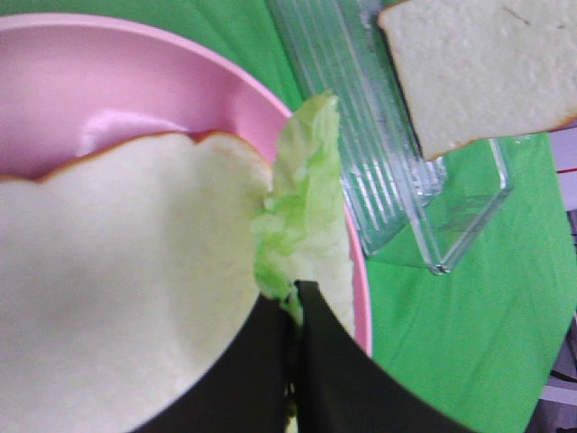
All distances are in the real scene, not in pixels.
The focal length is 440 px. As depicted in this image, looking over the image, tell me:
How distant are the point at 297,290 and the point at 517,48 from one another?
23.5 centimetres

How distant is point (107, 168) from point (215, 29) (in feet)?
0.338

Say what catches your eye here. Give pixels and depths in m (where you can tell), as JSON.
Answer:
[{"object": "bread", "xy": [118, 289], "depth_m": 0.131}, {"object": "lettuce", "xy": [306, 212]}]

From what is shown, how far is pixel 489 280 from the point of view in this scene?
0.386 metres

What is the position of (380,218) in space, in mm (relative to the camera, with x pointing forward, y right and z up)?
(278, 59, -14)

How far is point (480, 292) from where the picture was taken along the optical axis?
1.209ft

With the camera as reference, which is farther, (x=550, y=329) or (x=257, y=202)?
(x=550, y=329)

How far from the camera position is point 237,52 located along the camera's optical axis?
0.707ft

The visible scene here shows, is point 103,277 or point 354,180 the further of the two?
point 354,180

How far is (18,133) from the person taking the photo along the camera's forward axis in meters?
0.136

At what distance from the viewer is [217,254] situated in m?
0.155

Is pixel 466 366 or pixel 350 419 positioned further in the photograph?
pixel 466 366

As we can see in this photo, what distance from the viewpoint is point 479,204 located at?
0.996 ft

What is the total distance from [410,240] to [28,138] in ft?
0.604

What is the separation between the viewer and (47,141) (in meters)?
0.143

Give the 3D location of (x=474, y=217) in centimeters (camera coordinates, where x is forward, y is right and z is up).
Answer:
(28.4, 11.9, -1.3)

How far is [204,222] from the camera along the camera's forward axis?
15.3 cm

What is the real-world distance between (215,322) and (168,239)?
0.033m
